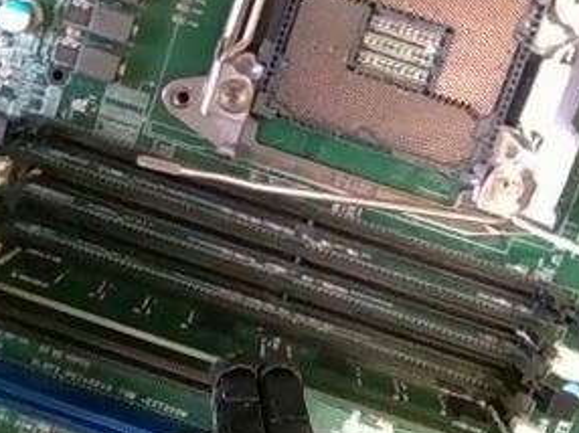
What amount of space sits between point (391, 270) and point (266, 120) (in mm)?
50

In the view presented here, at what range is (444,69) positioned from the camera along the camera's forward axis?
19.7 cm

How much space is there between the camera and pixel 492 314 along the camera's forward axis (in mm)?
208

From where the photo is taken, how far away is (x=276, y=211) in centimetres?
20.1

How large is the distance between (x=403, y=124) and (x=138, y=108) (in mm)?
66

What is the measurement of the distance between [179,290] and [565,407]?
0.097m

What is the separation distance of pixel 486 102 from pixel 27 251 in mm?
120

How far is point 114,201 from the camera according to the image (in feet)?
0.654

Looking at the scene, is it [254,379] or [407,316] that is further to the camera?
[407,316]

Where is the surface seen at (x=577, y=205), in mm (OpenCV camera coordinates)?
(71, -3, 207)

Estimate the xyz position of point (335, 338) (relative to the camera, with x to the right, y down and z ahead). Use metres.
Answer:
(0.011, 0.031, 0.210)

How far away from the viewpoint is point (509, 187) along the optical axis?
20.1 cm

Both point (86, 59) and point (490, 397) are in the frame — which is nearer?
point (86, 59)

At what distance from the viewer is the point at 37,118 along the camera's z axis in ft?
0.651

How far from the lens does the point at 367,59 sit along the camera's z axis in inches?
7.75

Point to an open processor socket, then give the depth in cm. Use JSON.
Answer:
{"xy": [401, 53], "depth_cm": 19.6}

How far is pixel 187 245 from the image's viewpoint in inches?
8.11
